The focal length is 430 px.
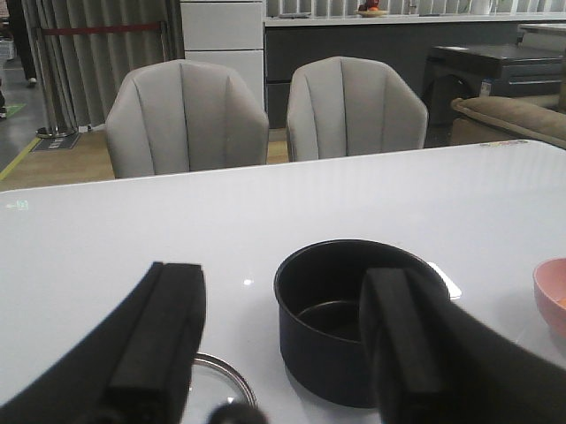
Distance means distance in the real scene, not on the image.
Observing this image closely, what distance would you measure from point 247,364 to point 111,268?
0.269 meters

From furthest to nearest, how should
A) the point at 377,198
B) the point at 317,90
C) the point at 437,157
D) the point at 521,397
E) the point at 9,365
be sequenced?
the point at 317,90 > the point at 437,157 > the point at 377,198 > the point at 9,365 > the point at 521,397

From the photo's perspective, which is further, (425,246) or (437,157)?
(437,157)

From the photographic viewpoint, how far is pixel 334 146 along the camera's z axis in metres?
1.452

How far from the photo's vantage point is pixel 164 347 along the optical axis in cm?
8.0

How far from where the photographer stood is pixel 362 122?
4.753 feet

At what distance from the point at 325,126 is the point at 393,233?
0.772 meters

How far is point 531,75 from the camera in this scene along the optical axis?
1913 mm

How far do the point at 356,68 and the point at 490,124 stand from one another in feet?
2.123

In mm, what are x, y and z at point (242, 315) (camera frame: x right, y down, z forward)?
(-49, 147, 515)

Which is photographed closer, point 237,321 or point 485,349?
point 485,349

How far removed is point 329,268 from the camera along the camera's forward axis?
1.666ft

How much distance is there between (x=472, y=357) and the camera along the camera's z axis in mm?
74

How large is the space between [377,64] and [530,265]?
1.004 metres

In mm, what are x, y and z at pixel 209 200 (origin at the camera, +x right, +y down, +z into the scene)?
(-140, 16, 812)

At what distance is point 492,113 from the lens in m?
1.724

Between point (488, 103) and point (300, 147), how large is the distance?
918 mm

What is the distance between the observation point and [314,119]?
1388mm

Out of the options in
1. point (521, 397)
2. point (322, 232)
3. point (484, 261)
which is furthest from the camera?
point (322, 232)

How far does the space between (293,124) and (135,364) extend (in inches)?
49.50

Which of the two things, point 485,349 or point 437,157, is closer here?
point 485,349

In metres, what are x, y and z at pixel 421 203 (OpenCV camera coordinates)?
(0.252, 0.021, 0.796)

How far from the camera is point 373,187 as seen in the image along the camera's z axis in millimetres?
863
